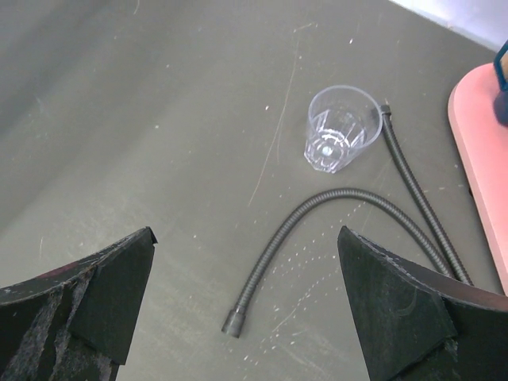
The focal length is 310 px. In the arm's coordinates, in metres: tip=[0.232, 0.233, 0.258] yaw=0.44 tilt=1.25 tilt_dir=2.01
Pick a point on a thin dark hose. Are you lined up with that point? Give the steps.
Thin dark hose: at (348, 192)
Going straight down, the gripper lands at: (245, 284)
Offset right in the image: about 0.134 m
Offset up in the image: about 0.116 m
Image right, in the arm's axes = (cos(yaw), sin(yaw)) = (cos(0.44), sin(0.44)) = (0.905, 0.426)
Image up, in the arm's axes = (-sin(yaw), cos(yaw)) = (-0.426, 0.905)
Move = offset right * image right + offset up * image up = 0.134 * (0.905, 0.426) + 0.116 * (-0.426, 0.905) = (0.072, 0.162) m
New position = tip + move = (0.232, 0.233) + (0.072, 0.162) = (0.304, 0.395) m
Length of the move = sqrt(0.072^2 + 0.162^2) = 0.177 m
Lined up (within 0.02 m)? 0.177 >= 0.02, so no
